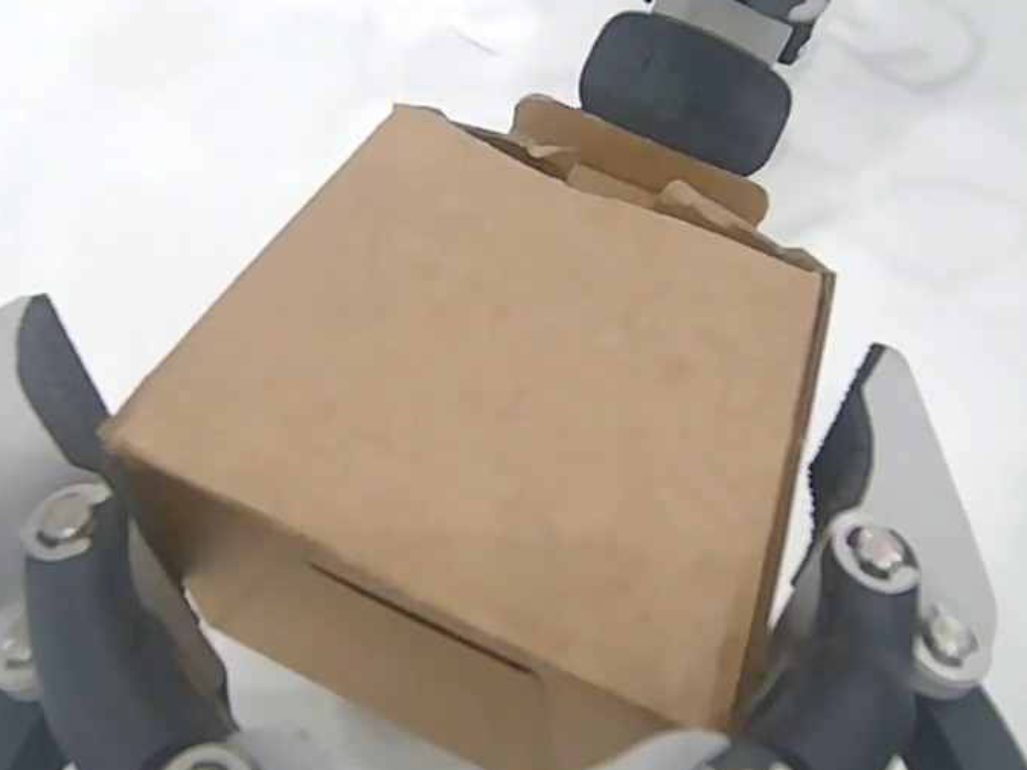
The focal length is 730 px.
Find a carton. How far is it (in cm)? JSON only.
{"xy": [532, 261], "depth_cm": 11.2}
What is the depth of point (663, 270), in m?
0.113
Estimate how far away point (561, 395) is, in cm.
9.9
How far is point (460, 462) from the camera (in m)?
0.093
